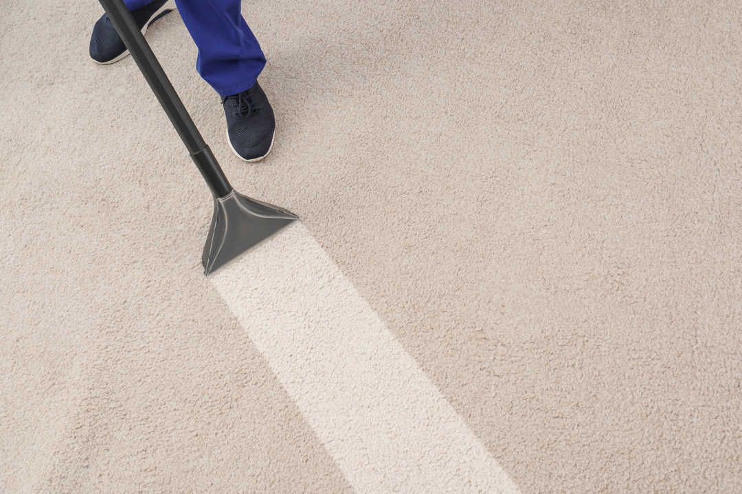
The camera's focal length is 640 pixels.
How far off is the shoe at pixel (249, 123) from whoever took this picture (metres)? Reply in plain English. 1.47 metres from the camera.
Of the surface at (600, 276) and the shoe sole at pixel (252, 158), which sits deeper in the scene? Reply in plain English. The shoe sole at pixel (252, 158) is further away.
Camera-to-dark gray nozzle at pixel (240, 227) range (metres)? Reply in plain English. Roughly 1.33 metres.
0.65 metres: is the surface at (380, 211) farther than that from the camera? Yep
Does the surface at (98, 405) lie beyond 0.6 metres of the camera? Yep
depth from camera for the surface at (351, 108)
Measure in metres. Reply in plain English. Around 1.53 metres.
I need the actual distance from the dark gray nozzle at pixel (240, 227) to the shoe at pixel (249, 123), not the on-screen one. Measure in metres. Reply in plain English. I'd say 0.28 metres.
